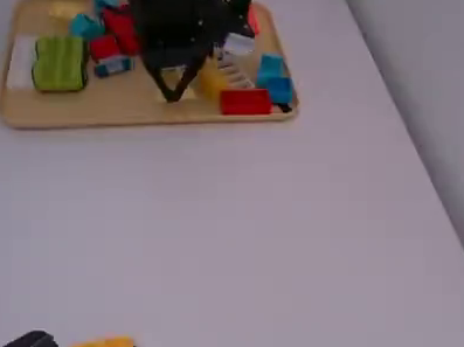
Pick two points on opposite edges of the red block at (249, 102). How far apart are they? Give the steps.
Actual span ≈ 6.6 cm
Opposite edges: (220, 102), (270, 102)
Span in the image = 270 - 220 = 50 px
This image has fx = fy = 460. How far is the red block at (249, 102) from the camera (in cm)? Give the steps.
Distance from the camera = focal length · actual span / span in the image = 460 · 6.6 / 50 = 60.7 cm
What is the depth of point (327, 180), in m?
0.57
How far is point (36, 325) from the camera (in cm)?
41.4
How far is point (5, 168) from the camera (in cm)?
50.5
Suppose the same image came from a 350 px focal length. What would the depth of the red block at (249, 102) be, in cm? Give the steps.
Distance from the camera = focal length · actual span / span in the image = 350 · 6.6 / 50 = 46.2 cm
